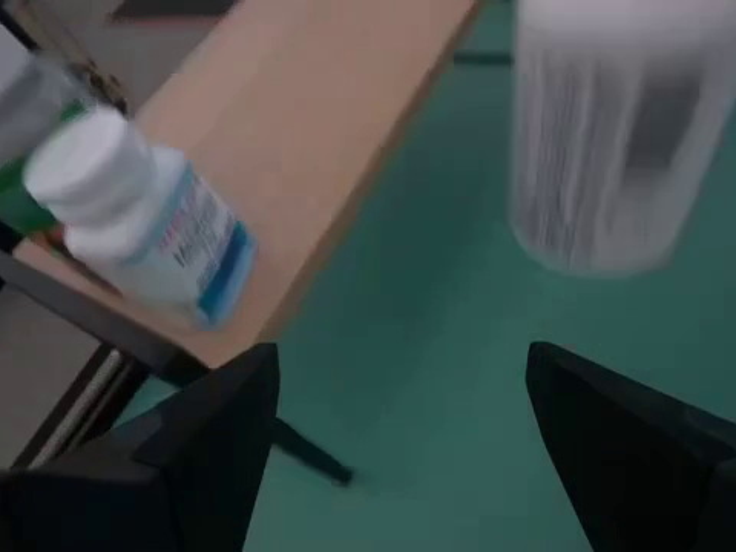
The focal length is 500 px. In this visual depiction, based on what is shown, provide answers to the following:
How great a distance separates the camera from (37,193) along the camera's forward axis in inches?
6.07

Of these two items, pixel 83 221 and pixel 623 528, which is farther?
pixel 83 221

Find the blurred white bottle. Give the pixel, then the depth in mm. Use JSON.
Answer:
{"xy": [632, 138], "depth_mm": 139}

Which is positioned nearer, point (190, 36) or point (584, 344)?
point (584, 344)

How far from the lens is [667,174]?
0.491 feet

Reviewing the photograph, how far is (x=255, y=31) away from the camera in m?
0.34

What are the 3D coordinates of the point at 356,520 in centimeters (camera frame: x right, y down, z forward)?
(-0.7, 14.2, 28.6)

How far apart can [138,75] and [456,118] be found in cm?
266.6

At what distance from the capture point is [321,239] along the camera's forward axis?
0.712ft

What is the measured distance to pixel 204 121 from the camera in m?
0.29

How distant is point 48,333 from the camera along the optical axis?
1.83 m

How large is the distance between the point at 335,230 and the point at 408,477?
0.16 m

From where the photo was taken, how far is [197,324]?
0.20 m

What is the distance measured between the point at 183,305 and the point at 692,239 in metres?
0.30

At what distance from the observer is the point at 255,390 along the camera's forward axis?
3.50 inches

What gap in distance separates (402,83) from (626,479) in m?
0.22

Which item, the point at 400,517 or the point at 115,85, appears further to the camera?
the point at 115,85

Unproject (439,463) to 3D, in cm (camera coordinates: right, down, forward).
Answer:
(4.2, 11.0, 29.0)
